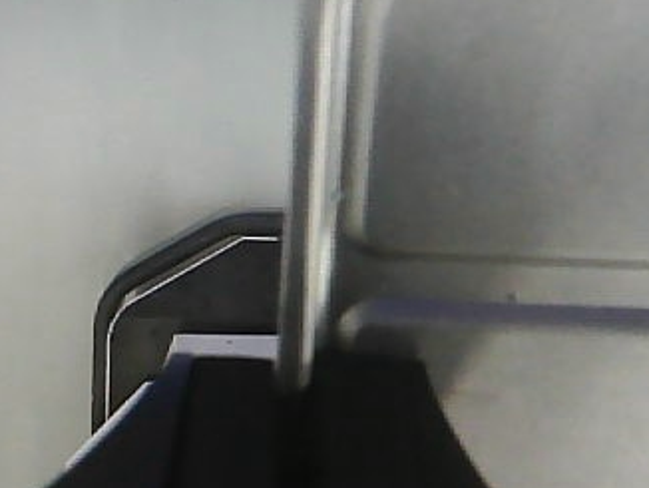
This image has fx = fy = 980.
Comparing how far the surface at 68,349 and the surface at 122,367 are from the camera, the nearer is the surface at 122,367.
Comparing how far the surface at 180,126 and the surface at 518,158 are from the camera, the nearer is the surface at 518,158.
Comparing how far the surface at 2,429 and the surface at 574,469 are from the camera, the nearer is the surface at 574,469.
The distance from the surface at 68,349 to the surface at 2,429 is 0.12 m.
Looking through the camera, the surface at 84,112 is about 0.99 m away.
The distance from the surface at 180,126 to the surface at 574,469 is 0.90 m.
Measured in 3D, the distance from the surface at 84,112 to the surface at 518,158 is 0.92 m.
